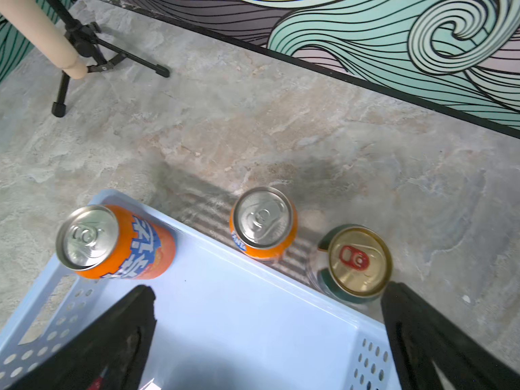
How much should the claw move across and up or down to aim at the light-blue basket @ x=254, y=340?
Left: 1 inch; down: 6 inches
Along the viewing direction, how far away is the light-blue basket @ x=254, y=340?
10 inches
Sideways, where's the orange can @ x=108, y=244 compared to the fingertips?
Left: 5 inches
